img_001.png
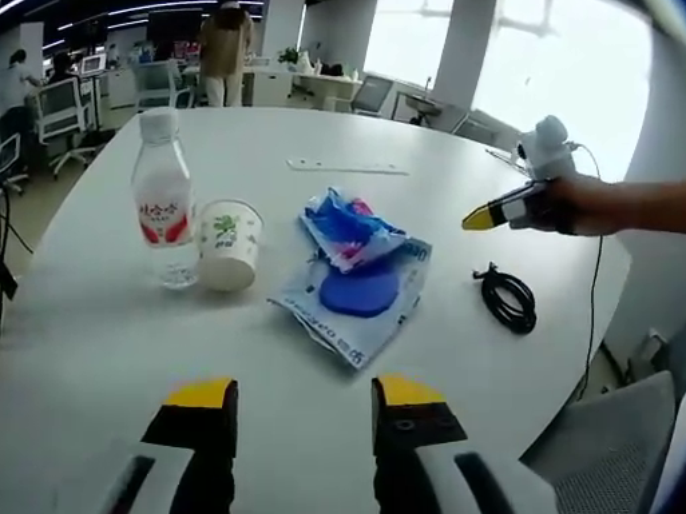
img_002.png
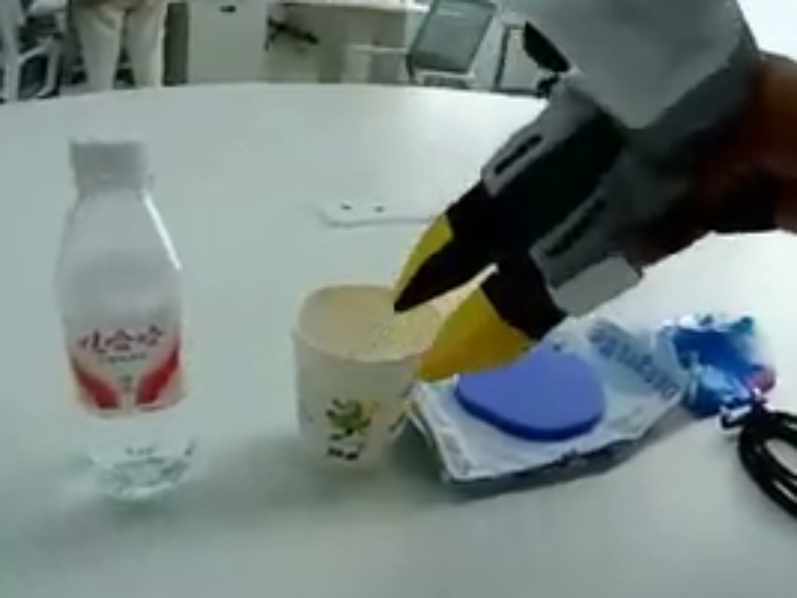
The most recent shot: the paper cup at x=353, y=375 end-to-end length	9.0 cm
